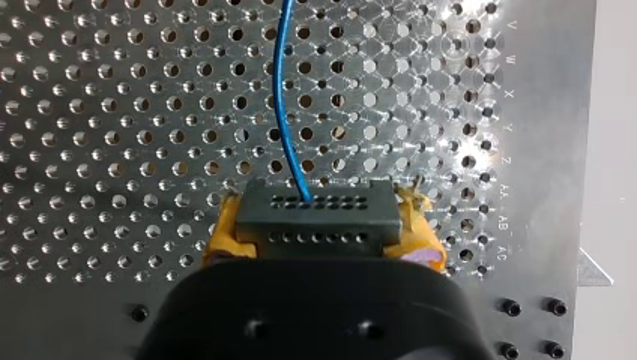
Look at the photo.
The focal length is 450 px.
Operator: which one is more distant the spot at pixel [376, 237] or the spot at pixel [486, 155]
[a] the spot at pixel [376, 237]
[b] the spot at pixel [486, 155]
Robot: b
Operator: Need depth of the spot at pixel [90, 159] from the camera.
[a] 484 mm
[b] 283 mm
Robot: b
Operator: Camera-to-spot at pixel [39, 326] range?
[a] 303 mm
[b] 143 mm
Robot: a
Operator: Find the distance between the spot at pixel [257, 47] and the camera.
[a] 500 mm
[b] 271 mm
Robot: b
